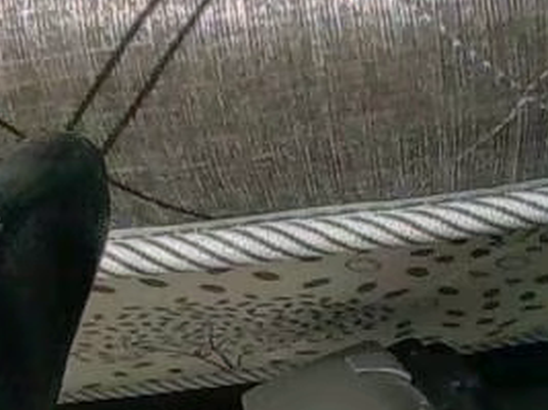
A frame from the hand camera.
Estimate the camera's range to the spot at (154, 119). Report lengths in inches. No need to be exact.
7 inches.

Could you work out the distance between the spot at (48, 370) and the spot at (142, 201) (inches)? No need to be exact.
4 inches.

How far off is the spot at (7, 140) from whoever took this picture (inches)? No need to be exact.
7 inches.

